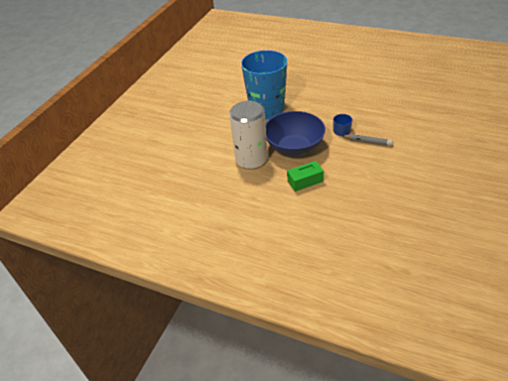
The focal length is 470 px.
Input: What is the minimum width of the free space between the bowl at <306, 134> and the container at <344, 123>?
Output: approximately 3.3 cm
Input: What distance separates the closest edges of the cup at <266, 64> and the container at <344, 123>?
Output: approximately 12.1 cm
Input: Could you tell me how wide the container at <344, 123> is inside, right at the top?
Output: approximately 3.8 cm
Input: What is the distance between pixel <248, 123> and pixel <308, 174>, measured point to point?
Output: approximately 14.5 cm
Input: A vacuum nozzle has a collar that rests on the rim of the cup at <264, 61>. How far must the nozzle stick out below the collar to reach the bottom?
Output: approximately 11.9 cm
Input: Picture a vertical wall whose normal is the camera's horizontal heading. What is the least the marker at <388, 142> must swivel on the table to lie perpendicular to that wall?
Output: approximately 68 deg
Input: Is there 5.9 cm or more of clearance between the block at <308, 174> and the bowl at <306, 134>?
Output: no
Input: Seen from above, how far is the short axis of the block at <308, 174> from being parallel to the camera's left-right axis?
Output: approximately 71 deg
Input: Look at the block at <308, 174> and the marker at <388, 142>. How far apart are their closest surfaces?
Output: approximately 11.5 cm
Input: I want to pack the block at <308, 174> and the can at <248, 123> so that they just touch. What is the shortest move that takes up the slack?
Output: approximately 6.6 cm
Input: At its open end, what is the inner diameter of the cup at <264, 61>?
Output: approximately 9.4 cm
